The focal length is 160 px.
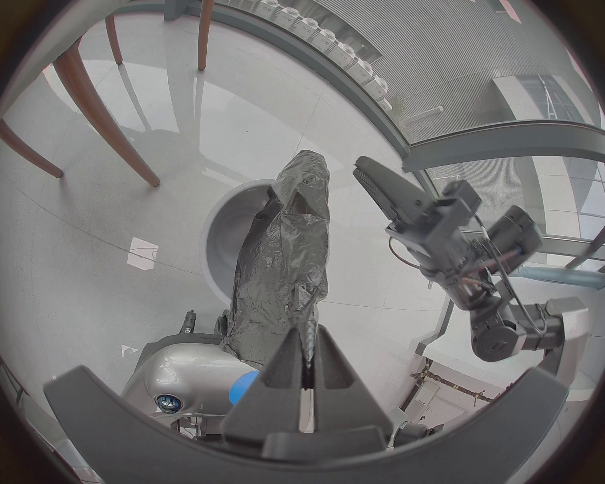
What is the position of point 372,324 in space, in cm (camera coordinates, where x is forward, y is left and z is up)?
(76.5, -37.3, -43.4)

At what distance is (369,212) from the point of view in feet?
2.225

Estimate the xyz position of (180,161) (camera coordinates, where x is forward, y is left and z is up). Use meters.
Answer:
(0.334, 0.308, 0.204)

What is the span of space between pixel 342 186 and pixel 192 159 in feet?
1.634

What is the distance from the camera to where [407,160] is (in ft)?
2.560

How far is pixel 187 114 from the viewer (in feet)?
1.049

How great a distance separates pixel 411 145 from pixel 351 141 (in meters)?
0.485

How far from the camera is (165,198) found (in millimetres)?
326

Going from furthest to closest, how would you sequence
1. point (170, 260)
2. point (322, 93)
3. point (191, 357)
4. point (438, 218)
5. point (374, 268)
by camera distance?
1. point (374, 268)
2. point (322, 93)
3. point (170, 260)
4. point (191, 357)
5. point (438, 218)

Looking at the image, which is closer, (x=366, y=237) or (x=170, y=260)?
(x=170, y=260)

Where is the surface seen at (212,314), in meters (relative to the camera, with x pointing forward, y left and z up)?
(0.387, 0.241, -0.198)

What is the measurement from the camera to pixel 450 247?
101 millimetres

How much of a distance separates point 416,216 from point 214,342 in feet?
1.139

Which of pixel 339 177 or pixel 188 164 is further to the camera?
pixel 339 177

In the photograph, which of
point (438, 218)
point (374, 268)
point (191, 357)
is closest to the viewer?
point (438, 218)

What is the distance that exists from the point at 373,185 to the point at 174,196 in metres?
0.434

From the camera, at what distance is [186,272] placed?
0.355m

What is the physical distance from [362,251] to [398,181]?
22.89 inches

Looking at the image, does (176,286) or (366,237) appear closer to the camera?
(176,286)

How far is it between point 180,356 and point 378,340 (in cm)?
98.7

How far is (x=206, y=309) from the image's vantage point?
1.246 feet

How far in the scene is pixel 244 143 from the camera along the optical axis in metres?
0.409

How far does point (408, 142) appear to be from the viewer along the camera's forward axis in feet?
2.495
